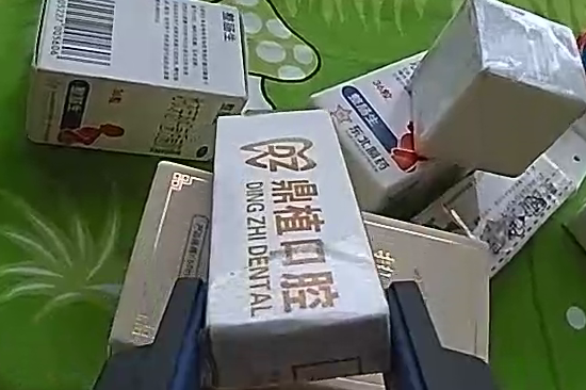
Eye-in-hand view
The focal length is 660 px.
| the long white box width across | 3.0 centimeters. |
